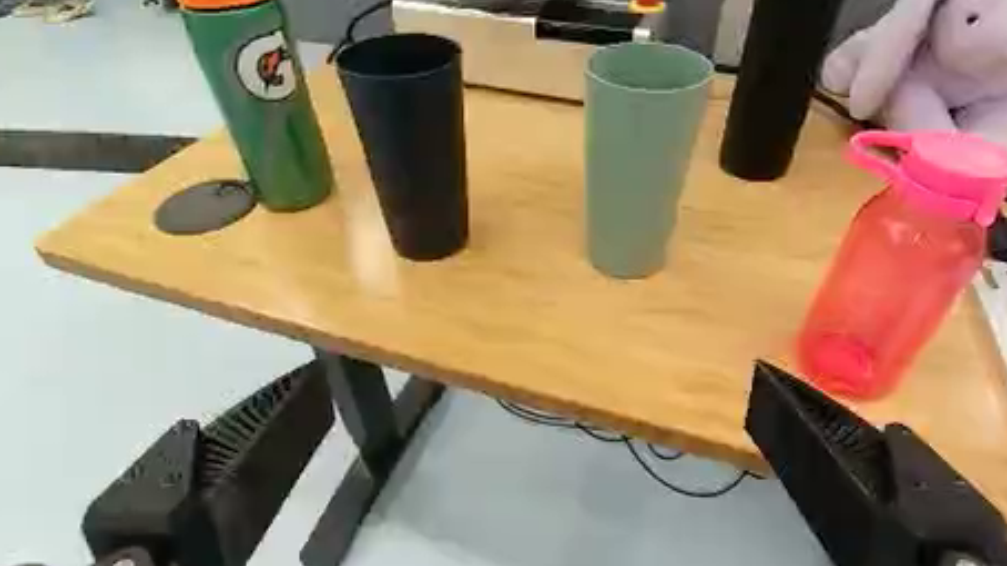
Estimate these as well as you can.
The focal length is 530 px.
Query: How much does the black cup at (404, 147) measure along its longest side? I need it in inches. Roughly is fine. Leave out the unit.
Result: 7
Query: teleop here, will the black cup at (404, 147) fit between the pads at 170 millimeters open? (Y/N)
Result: Y
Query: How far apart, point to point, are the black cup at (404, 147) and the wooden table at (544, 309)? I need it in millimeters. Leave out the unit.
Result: 154
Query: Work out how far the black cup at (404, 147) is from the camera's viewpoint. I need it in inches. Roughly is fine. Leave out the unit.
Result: 14
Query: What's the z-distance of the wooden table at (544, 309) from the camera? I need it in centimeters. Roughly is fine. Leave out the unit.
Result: 40
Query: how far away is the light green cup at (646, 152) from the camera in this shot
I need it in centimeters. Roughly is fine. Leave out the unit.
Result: 35
